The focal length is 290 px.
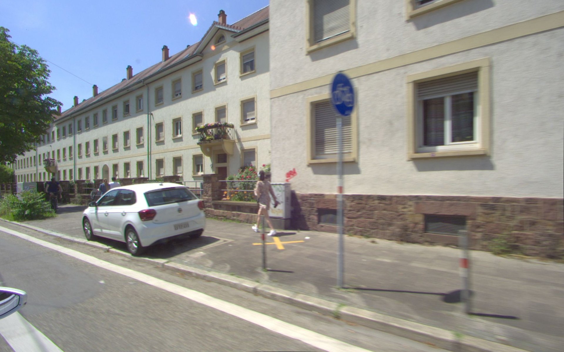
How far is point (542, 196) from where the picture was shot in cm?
505

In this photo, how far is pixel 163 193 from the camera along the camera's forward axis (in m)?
6.42

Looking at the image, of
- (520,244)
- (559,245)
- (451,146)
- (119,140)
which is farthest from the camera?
(119,140)

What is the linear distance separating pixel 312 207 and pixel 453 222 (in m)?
3.36

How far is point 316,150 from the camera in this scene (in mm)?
8068

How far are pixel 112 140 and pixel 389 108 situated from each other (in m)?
32.0

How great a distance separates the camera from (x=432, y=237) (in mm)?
6047

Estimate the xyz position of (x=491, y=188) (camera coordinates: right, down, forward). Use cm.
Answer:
(398, 13, 549)

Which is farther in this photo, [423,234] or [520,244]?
[423,234]

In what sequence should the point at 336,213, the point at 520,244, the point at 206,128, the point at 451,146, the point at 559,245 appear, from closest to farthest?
the point at 559,245 → the point at 520,244 → the point at 451,146 → the point at 336,213 → the point at 206,128

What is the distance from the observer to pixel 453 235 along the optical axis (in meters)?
5.85

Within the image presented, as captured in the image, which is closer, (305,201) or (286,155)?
(305,201)

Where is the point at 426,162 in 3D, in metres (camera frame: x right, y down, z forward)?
(3.09, -0.40, 6.21)

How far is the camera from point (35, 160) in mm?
52166

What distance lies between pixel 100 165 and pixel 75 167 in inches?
350

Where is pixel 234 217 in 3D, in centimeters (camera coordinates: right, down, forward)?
(-163, 121, 990)

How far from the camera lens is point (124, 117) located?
29130 mm

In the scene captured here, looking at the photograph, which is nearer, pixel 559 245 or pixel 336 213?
pixel 559 245

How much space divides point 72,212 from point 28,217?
178cm

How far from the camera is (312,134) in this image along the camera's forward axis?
315 inches

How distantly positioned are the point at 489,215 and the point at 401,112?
264cm

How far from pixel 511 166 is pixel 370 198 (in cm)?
274

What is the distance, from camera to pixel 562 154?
4.89 meters
